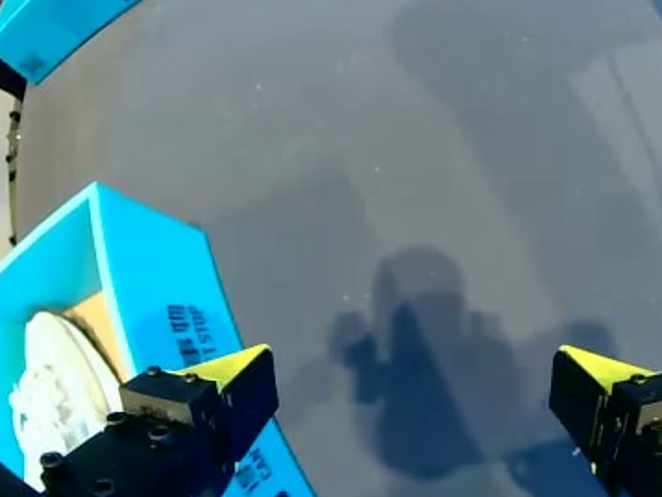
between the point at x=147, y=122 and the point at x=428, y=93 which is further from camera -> the point at x=147, y=122
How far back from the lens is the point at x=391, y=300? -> ~31 cm
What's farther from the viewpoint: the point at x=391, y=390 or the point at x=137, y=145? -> the point at x=137, y=145
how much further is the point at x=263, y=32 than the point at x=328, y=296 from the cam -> ~7 cm
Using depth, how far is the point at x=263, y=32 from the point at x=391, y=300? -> ~32 cm
